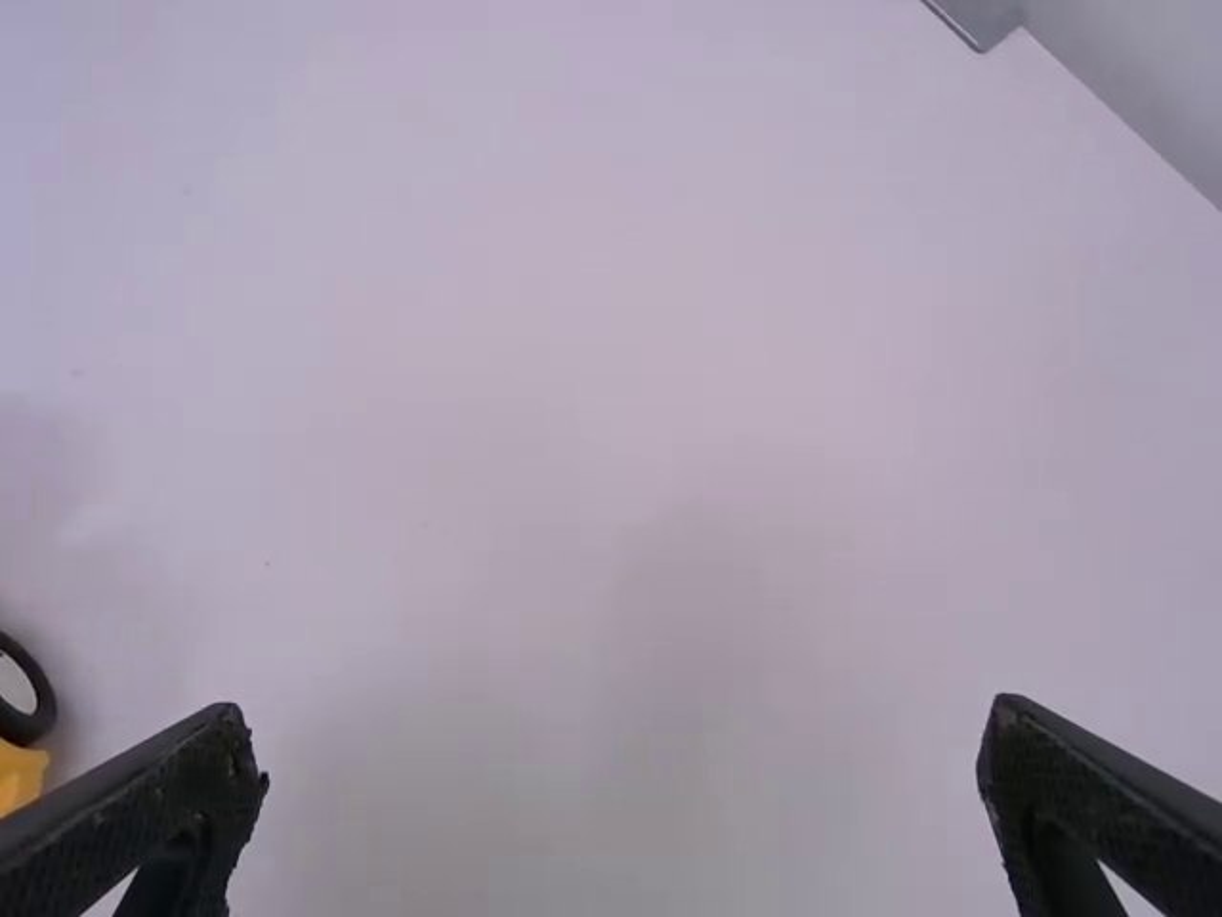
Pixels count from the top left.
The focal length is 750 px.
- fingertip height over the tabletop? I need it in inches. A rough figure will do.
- Approximately 4 in
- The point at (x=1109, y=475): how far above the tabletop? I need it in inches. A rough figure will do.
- Approximately 0 in
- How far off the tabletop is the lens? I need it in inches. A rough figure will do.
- Approximately 7 in
